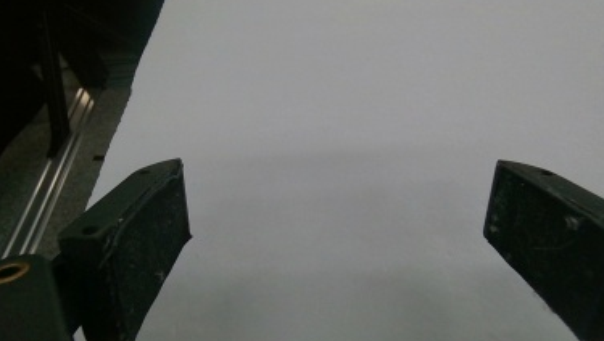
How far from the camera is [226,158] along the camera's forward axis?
18.4 cm

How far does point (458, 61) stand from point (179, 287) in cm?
20.3

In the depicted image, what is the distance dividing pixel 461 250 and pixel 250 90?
0.479 ft

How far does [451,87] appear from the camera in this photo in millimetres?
204

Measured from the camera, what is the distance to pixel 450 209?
0.510 ft

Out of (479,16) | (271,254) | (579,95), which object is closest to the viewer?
(271,254)

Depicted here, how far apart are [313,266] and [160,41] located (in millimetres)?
207

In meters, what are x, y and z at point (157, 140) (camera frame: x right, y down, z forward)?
(-0.081, -0.017, 0.194)

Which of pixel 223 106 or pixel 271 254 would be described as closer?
pixel 271 254

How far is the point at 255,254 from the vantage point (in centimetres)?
15.0

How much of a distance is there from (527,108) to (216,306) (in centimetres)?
18.7

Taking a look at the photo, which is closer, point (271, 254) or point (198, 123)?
point (271, 254)

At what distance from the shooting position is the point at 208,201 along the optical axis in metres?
0.168

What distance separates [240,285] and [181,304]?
0.080ft

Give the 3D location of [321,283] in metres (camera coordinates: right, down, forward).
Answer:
(0.008, 0.045, 0.140)

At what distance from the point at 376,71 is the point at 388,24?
0.055m

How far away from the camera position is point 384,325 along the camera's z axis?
0.421ft

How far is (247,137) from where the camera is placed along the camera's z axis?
19.2cm

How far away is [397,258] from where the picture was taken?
0.472 feet

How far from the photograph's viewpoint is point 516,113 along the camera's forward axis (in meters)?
0.188

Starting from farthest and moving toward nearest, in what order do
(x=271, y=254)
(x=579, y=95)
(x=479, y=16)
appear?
(x=479, y=16)
(x=579, y=95)
(x=271, y=254)

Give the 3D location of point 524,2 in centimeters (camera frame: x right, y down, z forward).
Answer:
(16.3, -12.4, 25.5)
